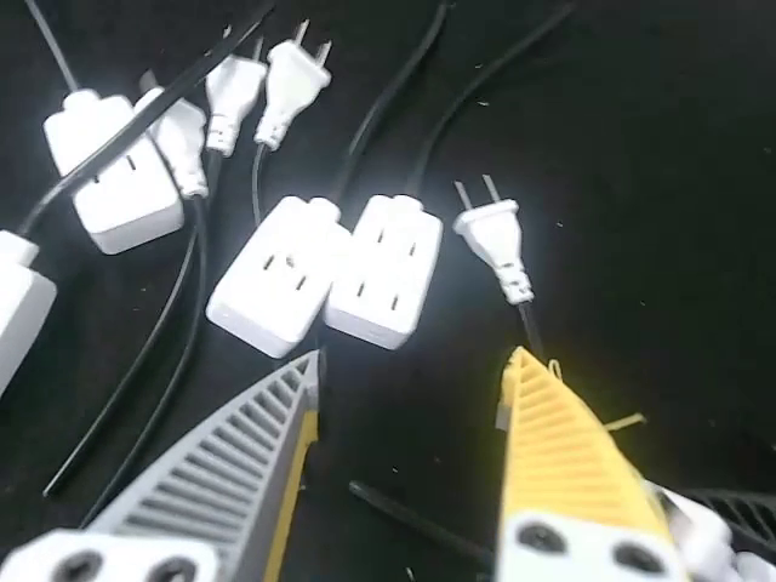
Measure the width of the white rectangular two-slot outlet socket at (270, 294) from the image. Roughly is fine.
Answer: 30 mm
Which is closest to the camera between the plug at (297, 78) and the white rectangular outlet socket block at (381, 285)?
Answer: The white rectangular outlet socket block
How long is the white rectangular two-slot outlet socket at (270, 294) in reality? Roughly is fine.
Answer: 58 mm
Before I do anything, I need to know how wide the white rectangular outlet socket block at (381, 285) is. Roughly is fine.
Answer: 29 mm
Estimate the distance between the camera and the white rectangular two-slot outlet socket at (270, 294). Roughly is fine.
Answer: 170 mm
